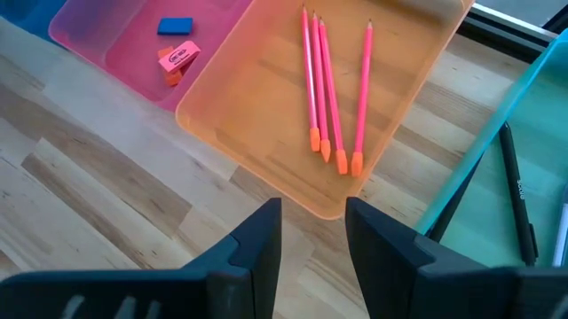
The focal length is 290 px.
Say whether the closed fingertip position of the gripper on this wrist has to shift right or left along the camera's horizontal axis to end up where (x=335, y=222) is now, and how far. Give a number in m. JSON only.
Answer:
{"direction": "right", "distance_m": 0.038}

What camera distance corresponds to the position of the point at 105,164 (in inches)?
13.83

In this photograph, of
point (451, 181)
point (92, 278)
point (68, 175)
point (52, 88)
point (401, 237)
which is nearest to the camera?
point (92, 278)

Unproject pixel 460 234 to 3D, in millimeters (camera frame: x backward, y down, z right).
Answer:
(-277, 72, 166)

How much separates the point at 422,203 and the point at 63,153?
43.3 centimetres

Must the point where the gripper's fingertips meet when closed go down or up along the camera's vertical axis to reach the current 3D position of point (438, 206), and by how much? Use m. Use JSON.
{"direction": "down", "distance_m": 0.023}

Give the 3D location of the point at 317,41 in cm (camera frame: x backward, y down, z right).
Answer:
(-33.5, -14.0, 3.3)

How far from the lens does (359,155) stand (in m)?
0.299

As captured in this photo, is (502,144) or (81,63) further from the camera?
(81,63)

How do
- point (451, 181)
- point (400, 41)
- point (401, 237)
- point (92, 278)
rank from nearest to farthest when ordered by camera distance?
1. point (92, 278)
2. point (401, 237)
3. point (451, 181)
4. point (400, 41)

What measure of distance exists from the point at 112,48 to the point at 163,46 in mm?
77

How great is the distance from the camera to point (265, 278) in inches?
2.79

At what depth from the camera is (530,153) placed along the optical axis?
0.923 ft

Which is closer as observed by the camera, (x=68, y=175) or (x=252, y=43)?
(x=252, y=43)

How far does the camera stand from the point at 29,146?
0.374 metres

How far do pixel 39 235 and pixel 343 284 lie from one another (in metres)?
0.362

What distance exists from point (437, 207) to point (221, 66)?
0.256 metres

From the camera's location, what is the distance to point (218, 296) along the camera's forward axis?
0.124ft

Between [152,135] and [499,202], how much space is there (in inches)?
15.22

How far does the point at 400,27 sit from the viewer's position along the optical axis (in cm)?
32.9

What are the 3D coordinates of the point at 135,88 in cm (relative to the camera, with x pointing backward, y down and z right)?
(-36.9, -9.4, -19.9)

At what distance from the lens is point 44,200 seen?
353 mm

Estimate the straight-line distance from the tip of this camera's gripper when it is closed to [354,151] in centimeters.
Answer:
20.7

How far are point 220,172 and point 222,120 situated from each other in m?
0.063

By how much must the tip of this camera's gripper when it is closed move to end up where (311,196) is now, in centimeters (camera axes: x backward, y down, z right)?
(-19.7, 1.9, 1.4)

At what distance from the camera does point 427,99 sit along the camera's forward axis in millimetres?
310

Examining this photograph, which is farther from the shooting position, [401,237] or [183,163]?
[183,163]
